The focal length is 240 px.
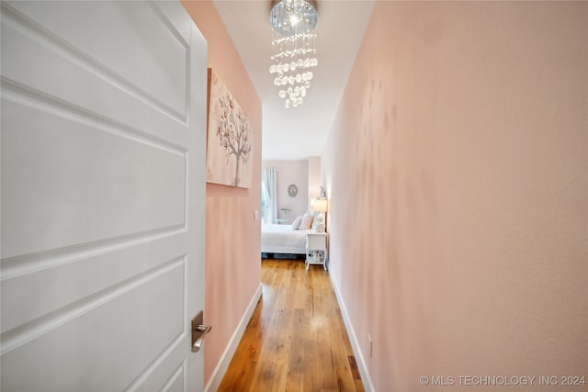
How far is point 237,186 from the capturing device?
2039 millimetres

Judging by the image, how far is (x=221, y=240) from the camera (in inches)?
68.7

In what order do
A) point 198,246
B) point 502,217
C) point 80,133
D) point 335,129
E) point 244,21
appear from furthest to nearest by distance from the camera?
point 335,129
point 244,21
point 198,246
point 502,217
point 80,133

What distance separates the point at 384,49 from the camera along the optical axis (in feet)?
4.51

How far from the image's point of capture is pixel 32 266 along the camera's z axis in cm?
39

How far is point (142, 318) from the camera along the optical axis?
638mm

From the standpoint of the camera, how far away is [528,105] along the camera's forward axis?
0.53m

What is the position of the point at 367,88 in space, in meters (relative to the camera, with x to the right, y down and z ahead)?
(0.54, -0.80, 1.77)

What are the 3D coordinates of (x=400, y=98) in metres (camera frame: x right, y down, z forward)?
(0.51, -0.47, 1.14)

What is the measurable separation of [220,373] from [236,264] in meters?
0.77

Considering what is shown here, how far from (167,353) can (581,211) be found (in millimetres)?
1087

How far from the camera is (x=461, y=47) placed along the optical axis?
0.71 meters

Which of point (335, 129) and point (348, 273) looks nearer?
point (348, 273)

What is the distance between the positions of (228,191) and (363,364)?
5.27 ft

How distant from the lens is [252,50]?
2.03 m

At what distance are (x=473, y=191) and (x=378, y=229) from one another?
2.68 ft

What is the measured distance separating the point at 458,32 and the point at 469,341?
917 millimetres

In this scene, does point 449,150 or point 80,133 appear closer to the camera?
point 80,133

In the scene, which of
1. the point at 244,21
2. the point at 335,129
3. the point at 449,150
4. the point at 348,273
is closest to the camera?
the point at 449,150

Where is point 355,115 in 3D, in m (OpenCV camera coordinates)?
(0.57, -0.76, 2.23)

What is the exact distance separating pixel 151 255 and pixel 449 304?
3.00 feet

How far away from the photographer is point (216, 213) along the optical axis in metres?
1.63

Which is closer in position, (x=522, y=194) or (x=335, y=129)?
(x=522, y=194)
